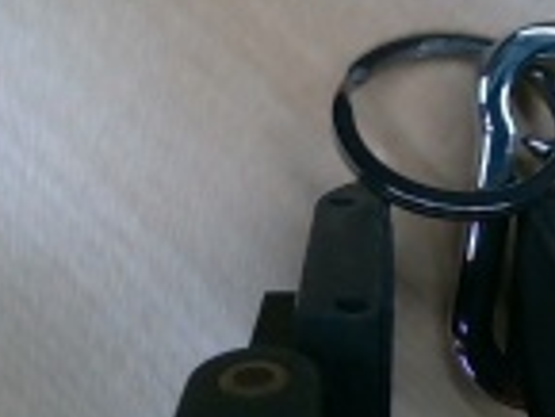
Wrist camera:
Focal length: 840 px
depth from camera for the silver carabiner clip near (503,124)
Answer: Roughly 8.8 centimeters
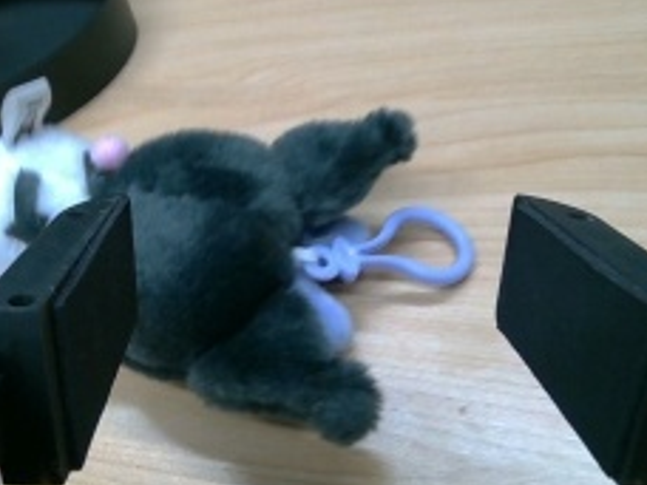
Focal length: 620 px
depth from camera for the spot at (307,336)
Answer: Roughly 14.8 centimeters
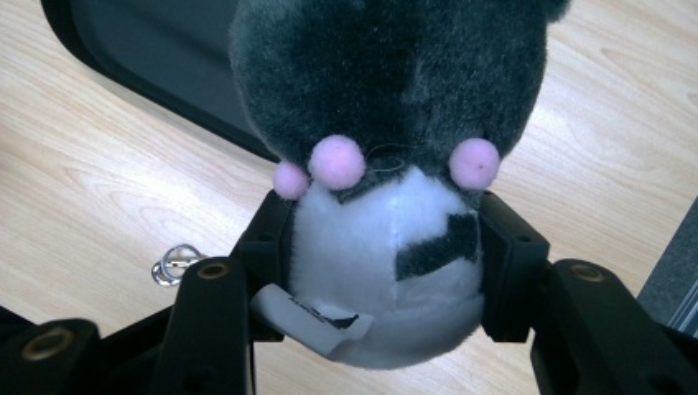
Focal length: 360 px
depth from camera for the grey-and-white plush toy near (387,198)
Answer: Roughly 7.5 centimeters
